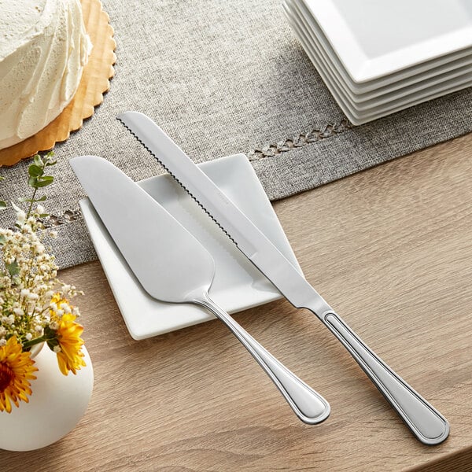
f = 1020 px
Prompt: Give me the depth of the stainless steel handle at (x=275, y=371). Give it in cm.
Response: 73.5

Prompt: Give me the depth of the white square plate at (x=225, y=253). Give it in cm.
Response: 83.0

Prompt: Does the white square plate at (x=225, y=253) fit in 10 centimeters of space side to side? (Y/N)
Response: N

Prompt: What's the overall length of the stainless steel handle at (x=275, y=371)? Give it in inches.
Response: 4.8

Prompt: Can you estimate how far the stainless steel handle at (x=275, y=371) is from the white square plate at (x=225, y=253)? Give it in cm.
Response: 13.2

